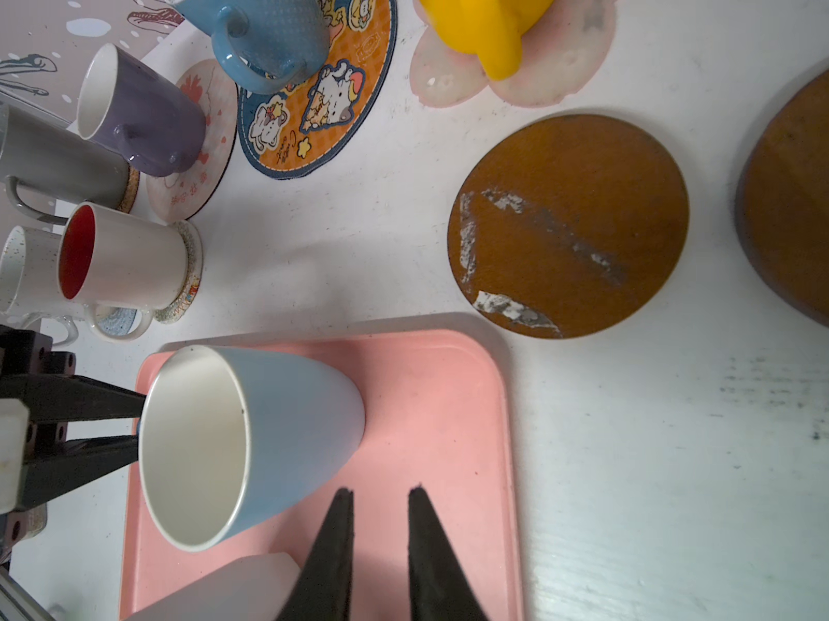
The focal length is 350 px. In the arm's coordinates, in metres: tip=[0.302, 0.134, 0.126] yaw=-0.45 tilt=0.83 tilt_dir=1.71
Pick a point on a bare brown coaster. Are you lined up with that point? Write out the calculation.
Bare brown coaster: at (569, 216)
Going straight down, the gripper lands at: (487, 444)
Gap right in the image: about 0.049 m
Gap up in the image: about 0.107 m
Image right, in the arm's axes = (cos(yaw), sin(yaw)) = (cos(-0.45), sin(-0.45)) = (0.900, -0.435)
Image up, in the arm's axes = (-sin(yaw), cos(yaw)) = (0.435, 0.900)
Move = gap right * image right + gap up * image up = 0.049 * (0.900, -0.435) + 0.107 * (0.435, 0.900) = (0.091, 0.075) m
Target = tip + move = (0.302, 0.134) + (0.091, 0.075) = (0.393, 0.209) m
Distance to move = sqrt(0.091^2 + 0.075^2) = 0.118 m
Lined up (within 0.02 m)? 0.118 >= 0.02, so no
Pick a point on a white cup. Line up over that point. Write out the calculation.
White cup: at (123, 255)
Going straight down, the gripper lands at: (487, 444)
Gap right in the image: about -0.290 m
Gap up in the image: about 0.131 m
Image right, in the arm's axes = (cos(yaw), sin(yaw)) = (cos(-0.45), sin(-0.45)) = (0.900, -0.435)
Image up, in the arm's axes = (-sin(yaw), cos(yaw)) = (0.435, 0.900)
Move = gap right * image right + gap up * image up = -0.290 * (0.900, -0.435) + 0.131 * (0.435, 0.900) = (-0.204, 0.244) m
Target = tip + move = (0.302, 0.134) + (-0.204, 0.244) = (0.098, 0.378) m
Distance to move = sqrt((-0.204)^2 + 0.244^2) = 0.318 m
Lined up already (within 0.02 m)? 0.318 >= 0.02, so no
